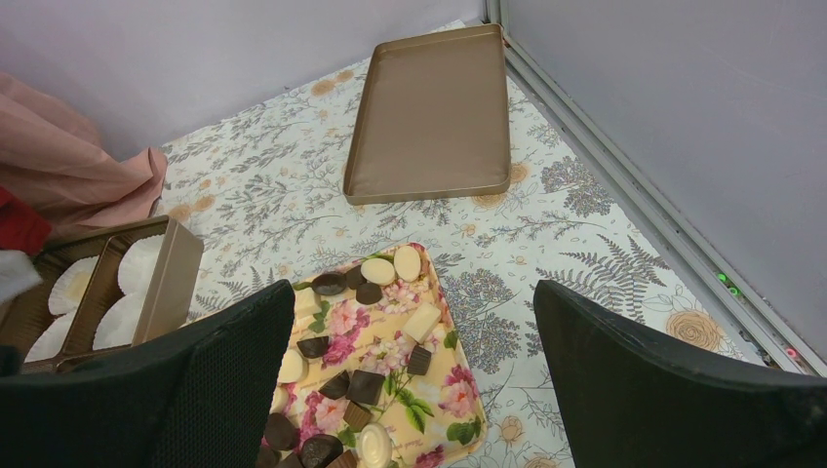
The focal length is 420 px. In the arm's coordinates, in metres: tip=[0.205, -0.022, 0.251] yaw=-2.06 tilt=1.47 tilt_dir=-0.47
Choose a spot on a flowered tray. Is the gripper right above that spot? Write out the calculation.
Flowered tray: at (429, 411)
Where the gripper would land: (481, 419)
Offset right in the image ~ -0.045 m
Offset up in the image ~ 0.010 m
Image right, in the arm's axes = (cos(yaw), sin(yaw)) = (cos(-2.06), sin(-2.06)) = (-0.470, -0.883)
Image up, in the arm's axes = (-sin(yaw), cos(yaw)) = (0.883, -0.470)
Move = offset right * image right + offset up * image up = -0.045 * (-0.470, -0.883) + 0.010 * (0.883, -0.470) = (0.030, 0.035) m
New position = tip + move = (0.205, -0.022) + (0.030, 0.035) = (0.235, 0.013) m
Distance to move = sqrt(0.030**2 + 0.035**2) = 0.046 m
Lined up (within 0.02 m)? 0.046 >= 0.02, so no
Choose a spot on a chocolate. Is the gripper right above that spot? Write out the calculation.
Chocolate: at (323, 448)
Where the gripper would land: (481, 419)
Offset right in the image ~ -0.133 m
Offset up in the image ~ -0.018 m
Image right, in the arm's axes = (cos(yaw), sin(yaw)) = (cos(-2.06), sin(-2.06)) = (-0.470, -0.883)
Image up, in the arm's axes = (-sin(yaw), cos(yaw)) = (0.883, -0.470)
Move = offset right * image right + offset up * image up = -0.133 * (-0.470, -0.883) + (-0.018) * (0.883, -0.470) = (0.047, 0.126) m
New position = tip + move = (0.205, -0.022) + (0.047, 0.126) = (0.252, 0.104) m
Distance to move = sqrt(0.047**2 + 0.126**2) = 0.134 m
Lined up (within 0.02 m)? 0.134 >= 0.02, so no
